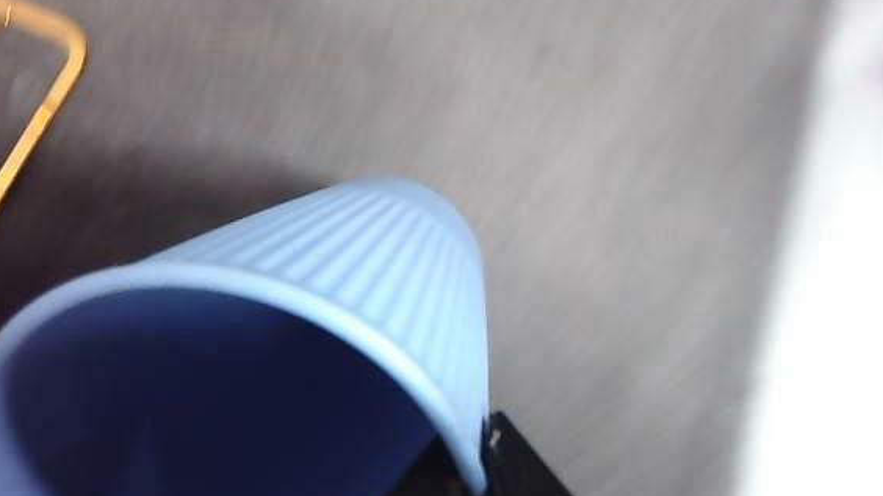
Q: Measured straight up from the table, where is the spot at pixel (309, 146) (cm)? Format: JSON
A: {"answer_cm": 0.0}
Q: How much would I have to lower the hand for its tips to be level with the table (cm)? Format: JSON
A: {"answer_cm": 13.8}
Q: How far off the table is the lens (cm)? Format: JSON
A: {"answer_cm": 26.1}
